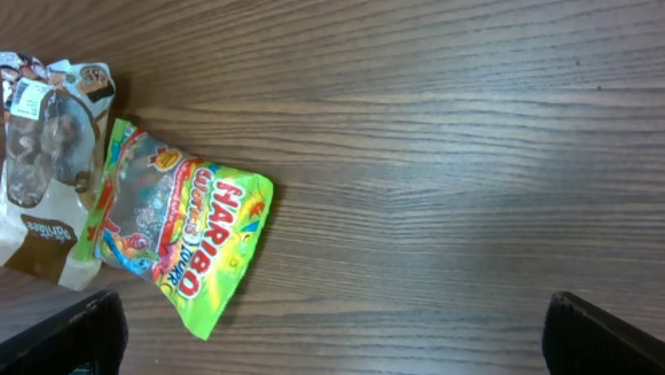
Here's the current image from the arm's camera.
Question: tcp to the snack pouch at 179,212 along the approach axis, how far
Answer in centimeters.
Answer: 24.8 centimetres.

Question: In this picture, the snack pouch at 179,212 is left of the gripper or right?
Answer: Left.

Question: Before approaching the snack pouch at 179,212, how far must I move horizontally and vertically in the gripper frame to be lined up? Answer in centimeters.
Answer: 13.3 centimetres left, then 13.0 centimetres down.

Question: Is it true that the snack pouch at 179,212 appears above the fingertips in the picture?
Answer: Yes.

